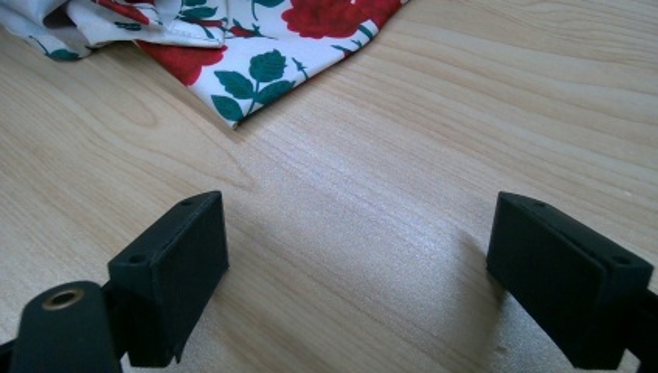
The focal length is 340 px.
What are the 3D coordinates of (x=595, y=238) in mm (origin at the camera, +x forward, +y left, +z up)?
(63, -50, -10)

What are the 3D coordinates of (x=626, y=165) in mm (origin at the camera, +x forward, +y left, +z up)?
(118, -105, 7)

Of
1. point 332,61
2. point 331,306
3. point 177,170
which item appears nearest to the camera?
point 331,306

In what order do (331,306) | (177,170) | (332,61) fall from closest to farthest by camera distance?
(331,306), (177,170), (332,61)

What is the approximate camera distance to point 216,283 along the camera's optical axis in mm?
86

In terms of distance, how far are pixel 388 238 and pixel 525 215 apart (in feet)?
0.136

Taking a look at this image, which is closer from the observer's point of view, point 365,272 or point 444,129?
point 365,272

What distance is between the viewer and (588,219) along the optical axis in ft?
0.356

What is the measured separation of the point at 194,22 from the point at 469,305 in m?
0.155

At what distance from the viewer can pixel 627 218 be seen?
10.9cm

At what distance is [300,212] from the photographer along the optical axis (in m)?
0.110

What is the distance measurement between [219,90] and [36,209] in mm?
73

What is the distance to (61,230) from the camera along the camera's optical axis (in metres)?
0.107

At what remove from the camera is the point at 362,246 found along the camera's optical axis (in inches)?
4.13

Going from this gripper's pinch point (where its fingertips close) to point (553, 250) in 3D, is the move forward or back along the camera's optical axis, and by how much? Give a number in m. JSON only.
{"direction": "back", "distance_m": 0.046}

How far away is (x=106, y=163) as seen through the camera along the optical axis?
0.119 meters

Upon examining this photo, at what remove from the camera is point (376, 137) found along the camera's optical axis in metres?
0.124

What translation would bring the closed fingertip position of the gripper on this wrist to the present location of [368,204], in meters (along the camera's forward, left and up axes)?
(-0.001, -0.004, 0.001)

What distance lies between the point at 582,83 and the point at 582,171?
45 millimetres

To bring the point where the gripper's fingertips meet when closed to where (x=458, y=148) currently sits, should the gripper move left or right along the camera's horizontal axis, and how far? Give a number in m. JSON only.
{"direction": "right", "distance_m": 0.038}

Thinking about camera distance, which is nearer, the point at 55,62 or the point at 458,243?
the point at 458,243

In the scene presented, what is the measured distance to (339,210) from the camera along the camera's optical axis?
0.363 ft

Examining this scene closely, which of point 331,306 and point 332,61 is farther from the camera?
point 332,61

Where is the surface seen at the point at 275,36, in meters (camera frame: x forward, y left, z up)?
(0.149, 0.023, 0.066)

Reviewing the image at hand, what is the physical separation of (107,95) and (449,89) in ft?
0.451

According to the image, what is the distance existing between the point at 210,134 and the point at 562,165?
127 mm

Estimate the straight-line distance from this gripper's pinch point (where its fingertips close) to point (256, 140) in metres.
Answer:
0.044
